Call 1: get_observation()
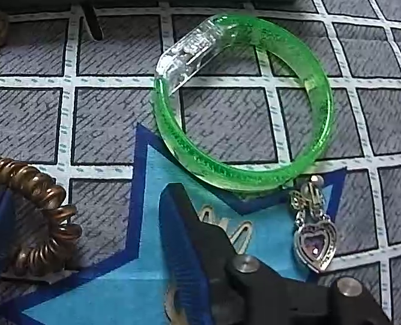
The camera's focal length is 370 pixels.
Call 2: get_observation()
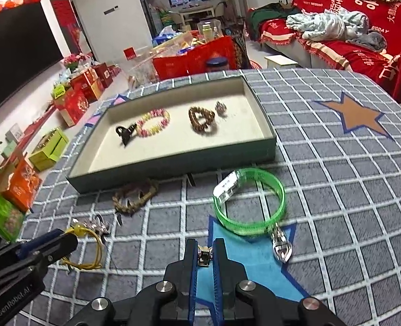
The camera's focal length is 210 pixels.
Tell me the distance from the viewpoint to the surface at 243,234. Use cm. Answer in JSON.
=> {"value_cm": 18.4}
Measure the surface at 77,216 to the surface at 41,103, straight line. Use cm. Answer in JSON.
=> {"value_cm": 257.6}
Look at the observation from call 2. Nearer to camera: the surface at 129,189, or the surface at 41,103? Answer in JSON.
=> {"value": "surface at 129,189"}
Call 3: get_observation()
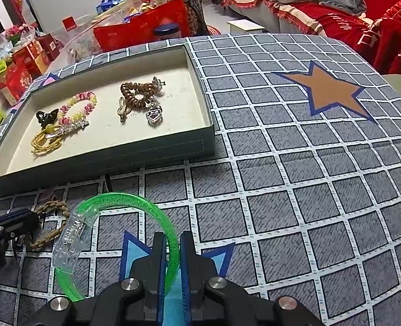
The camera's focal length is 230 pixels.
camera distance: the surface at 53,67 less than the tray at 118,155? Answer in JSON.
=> {"value": false}
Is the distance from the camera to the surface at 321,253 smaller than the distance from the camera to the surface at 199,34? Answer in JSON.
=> {"value": true}
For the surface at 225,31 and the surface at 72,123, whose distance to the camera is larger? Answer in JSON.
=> {"value": "surface at 225,31"}
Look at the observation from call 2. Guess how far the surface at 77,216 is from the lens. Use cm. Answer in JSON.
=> {"value_cm": 24.8}
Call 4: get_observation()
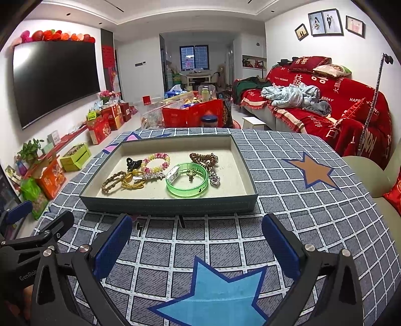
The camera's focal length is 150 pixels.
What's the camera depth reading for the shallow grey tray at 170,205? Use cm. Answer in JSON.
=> {"value_cm": 20.5}
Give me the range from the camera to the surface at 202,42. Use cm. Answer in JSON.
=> {"value_cm": 419.8}
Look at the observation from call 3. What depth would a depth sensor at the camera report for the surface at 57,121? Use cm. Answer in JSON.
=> {"value_cm": 28.8}
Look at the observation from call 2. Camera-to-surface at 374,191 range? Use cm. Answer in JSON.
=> {"value_cm": 18.1}
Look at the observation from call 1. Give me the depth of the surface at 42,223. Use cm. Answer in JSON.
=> {"value_cm": 12.2}
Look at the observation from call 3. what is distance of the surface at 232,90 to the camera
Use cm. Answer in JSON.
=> {"value_cm": 28.8}
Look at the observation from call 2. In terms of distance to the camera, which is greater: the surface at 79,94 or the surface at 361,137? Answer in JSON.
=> {"value": "surface at 79,94"}
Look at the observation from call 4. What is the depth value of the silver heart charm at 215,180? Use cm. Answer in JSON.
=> {"value_cm": 26.7}
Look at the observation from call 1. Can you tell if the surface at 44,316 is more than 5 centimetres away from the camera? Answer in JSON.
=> {"value": true}
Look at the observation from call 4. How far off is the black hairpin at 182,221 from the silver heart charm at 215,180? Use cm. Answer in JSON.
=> {"value_cm": 9.5}
